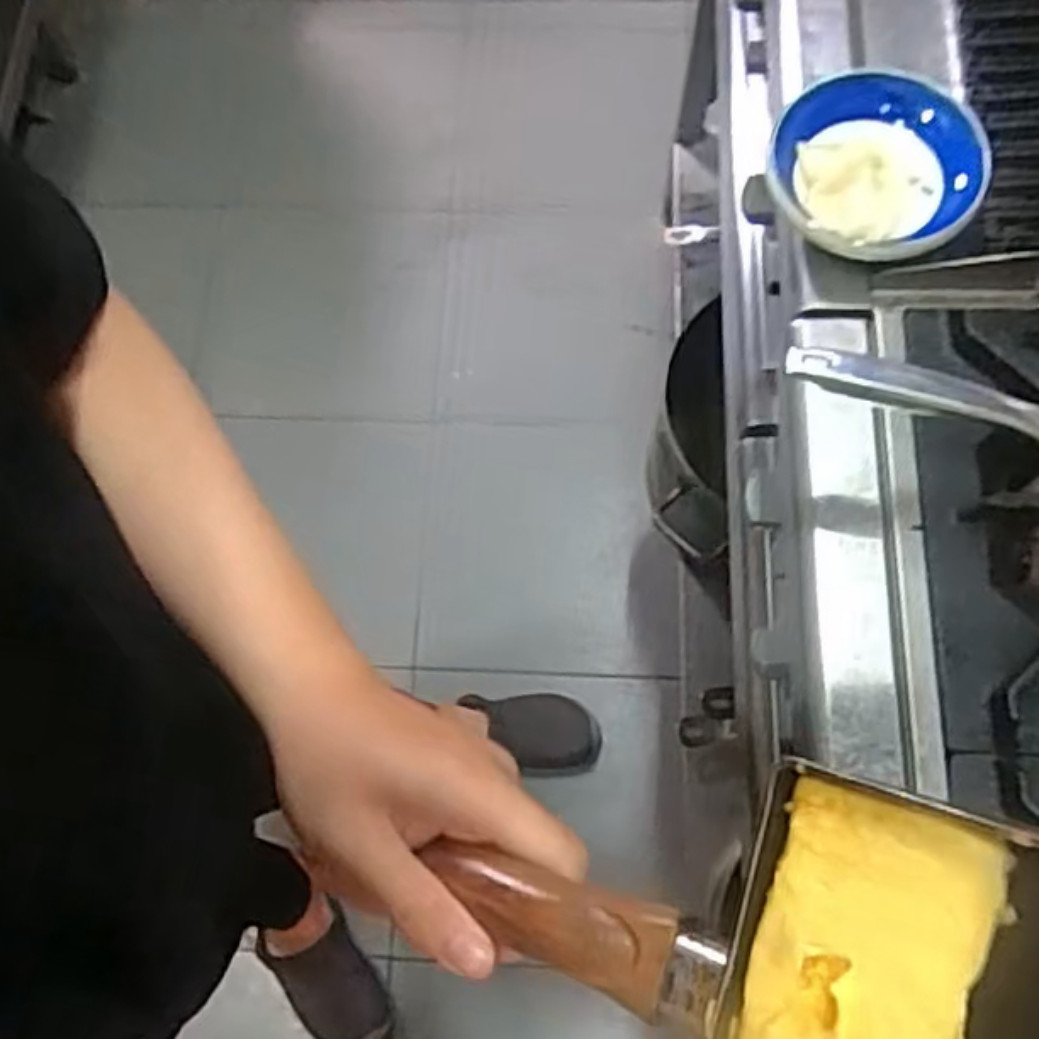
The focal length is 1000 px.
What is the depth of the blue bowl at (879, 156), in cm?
72.6
